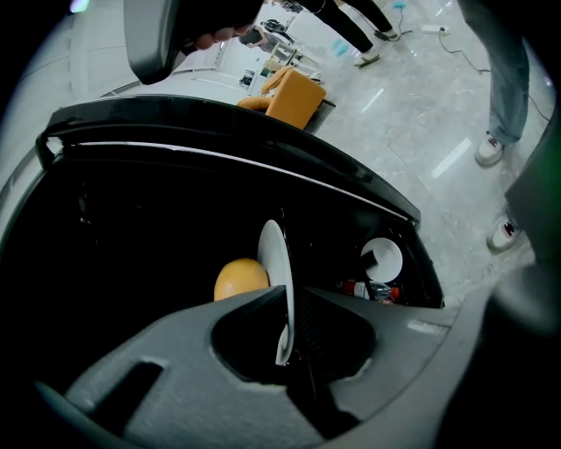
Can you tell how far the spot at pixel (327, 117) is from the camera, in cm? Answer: 106.4
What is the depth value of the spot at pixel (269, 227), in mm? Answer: 166
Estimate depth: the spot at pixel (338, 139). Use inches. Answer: 36.7
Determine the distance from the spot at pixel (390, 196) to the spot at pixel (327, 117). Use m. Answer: 1.288
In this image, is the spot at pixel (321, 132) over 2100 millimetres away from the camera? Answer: No.
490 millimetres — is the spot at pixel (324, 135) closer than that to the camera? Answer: No.
